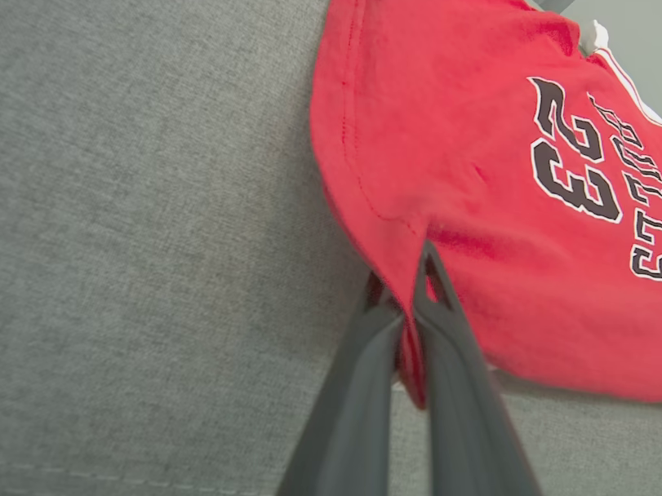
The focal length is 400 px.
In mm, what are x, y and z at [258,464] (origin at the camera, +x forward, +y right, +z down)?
(125, -21, 65)

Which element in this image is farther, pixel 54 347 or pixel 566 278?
pixel 566 278

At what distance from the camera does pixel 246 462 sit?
0.124 meters

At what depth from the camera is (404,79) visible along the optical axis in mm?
192

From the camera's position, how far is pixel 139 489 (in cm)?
11.2

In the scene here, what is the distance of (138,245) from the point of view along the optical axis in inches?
4.88

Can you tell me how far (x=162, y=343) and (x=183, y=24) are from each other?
114 mm

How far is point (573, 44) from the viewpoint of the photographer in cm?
29.8

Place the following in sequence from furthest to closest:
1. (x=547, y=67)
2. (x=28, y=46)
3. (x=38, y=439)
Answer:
1. (x=547, y=67)
2. (x=28, y=46)
3. (x=38, y=439)

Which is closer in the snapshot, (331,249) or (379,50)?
(331,249)

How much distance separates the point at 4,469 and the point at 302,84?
0.492 ft

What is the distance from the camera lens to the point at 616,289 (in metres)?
0.208

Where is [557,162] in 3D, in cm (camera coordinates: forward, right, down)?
(23.0, 14.2, -5.4)

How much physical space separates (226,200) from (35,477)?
87 millimetres

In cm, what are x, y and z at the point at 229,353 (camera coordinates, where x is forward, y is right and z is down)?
(12.8, -3.0, 3.2)

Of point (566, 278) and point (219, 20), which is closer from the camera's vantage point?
point (219, 20)

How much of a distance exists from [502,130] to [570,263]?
0.083 m

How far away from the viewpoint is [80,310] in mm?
115

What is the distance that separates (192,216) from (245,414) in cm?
6.3

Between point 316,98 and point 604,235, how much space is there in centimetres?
19.7

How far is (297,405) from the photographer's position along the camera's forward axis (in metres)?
0.133

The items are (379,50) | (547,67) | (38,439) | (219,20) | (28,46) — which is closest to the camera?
(38,439)

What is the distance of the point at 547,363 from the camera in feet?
0.558
